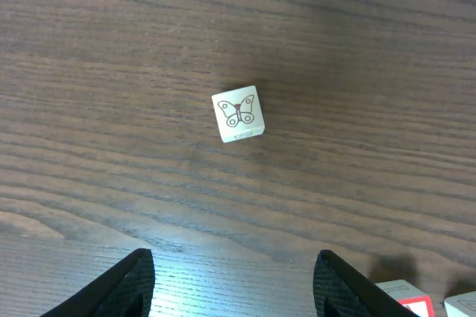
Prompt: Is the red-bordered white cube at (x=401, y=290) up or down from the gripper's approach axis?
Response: down

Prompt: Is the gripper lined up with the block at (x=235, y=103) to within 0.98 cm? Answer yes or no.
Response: no

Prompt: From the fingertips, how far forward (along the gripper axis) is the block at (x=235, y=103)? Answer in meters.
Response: 0.121 m

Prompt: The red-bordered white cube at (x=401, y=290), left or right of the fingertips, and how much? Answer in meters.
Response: right: 0.116 m

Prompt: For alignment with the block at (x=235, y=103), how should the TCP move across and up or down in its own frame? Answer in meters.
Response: right: 0.003 m and up: 0.022 m

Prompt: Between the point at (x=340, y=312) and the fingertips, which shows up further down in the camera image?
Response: the point at (x=340, y=312)

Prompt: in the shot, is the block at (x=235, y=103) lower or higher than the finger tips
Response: higher

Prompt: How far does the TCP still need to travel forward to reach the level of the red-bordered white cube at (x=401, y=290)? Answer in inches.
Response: 2.6 in

